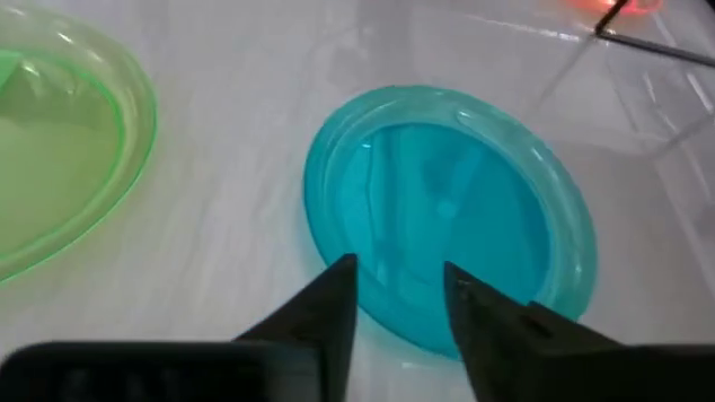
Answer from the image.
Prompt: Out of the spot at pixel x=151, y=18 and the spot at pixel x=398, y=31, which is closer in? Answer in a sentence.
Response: From the camera's viewpoint, the closer of the spot at pixel x=151, y=18 and the spot at pixel x=398, y=31 is the spot at pixel x=151, y=18.

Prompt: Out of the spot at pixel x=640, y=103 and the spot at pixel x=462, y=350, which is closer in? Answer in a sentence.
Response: From the camera's viewpoint, the closer of the spot at pixel x=640, y=103 and the spot at pixel x=462, y=350 is the spot at pixel x=462, y=350.

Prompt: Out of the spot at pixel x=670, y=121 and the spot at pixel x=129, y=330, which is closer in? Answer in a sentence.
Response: From the camera's viewpoint, the closer of the spot at pixel x=670, y=121 and the spot at pixel x=129, y=330 is the spot at pixel x=129, y=330.

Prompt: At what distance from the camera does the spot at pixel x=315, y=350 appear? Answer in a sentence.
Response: Along the camera's viewing axis, the spot at pixel x=315, y=350 is 5.6 cm out.

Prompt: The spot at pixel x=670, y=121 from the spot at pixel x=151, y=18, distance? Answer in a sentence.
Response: The direct distance between the spot at pixel x=670, y=121 and the spot at pixel x=151, y=18 works out to 38.9 cm.

